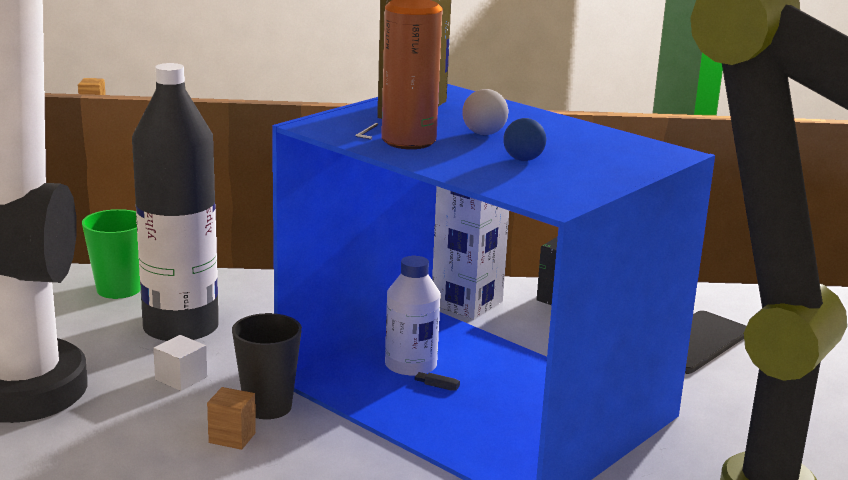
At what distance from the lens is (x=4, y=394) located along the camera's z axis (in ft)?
3.94

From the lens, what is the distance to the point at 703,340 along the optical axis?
142.2 cm

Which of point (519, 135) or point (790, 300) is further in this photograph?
point (519, 135)

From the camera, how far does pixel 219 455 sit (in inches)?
46.25

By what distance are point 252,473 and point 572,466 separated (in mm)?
302

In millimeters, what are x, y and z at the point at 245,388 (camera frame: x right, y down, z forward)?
(-181, 151, 1230)

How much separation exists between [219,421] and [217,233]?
79.0 centimetres

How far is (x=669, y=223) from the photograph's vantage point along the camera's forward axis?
1131 mm

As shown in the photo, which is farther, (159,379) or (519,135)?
(159,379)

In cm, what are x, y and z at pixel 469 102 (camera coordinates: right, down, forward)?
(4.4, -13.4, 117.5)

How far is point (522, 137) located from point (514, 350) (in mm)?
360

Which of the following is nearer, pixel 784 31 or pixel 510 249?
pixel 784 31

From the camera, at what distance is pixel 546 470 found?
1.09 metres

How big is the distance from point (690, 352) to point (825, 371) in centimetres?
15.3

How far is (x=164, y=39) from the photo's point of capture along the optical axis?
414.6 cm

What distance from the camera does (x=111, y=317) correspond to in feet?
4.71

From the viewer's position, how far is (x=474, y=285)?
1.45m
